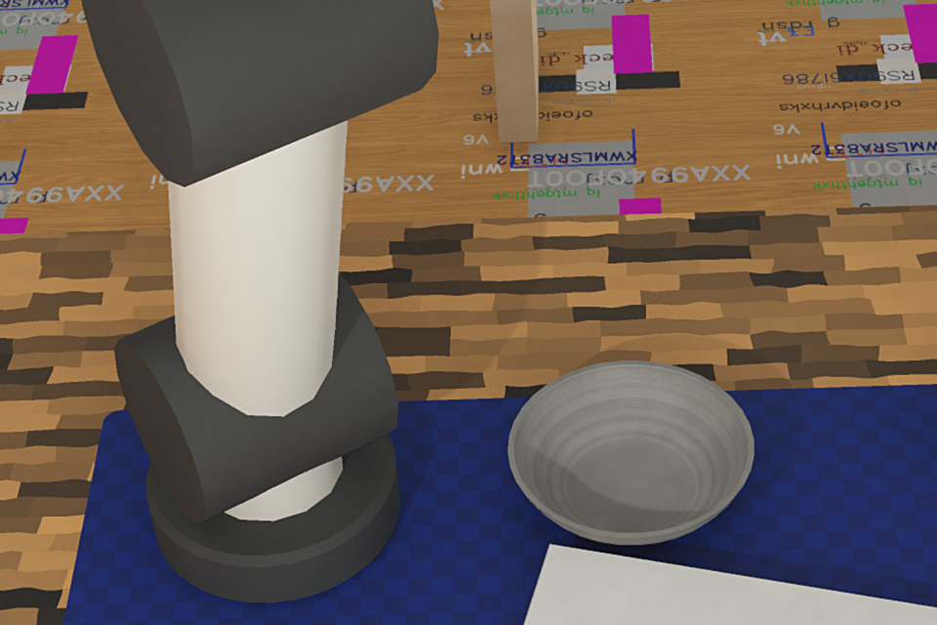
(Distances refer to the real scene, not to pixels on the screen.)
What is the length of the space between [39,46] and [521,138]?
650mm

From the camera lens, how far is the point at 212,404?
3.300 feet

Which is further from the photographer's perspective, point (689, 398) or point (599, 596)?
point (689, 398)

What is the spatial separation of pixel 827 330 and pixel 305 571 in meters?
0.33

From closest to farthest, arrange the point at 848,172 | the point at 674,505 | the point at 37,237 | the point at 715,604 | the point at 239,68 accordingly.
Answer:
1. the point at 239,68
2. the point at 715,604
3. the point at 674,505
4. the point at 37,237
5. the point at 848,172

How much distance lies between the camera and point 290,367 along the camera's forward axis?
98.7cm

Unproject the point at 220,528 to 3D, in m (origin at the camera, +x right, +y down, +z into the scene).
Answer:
(-0.124, 0.108, 1.072)

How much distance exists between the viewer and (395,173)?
8.099 feet

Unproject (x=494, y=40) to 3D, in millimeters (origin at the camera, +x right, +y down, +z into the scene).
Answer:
(29, -303, 2396)

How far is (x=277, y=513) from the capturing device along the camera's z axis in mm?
1071

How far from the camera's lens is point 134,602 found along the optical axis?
3.562 feet

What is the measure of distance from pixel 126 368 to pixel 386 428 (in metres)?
0.13

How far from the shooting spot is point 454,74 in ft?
8.54

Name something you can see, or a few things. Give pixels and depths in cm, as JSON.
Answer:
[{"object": "bowl", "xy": [631, 451], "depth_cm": 113.6}]

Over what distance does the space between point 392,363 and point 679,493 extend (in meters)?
0.19

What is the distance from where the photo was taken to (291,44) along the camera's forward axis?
796 millimetres

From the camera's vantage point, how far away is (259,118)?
80.5cm

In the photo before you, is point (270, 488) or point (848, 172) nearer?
point (270, 488)
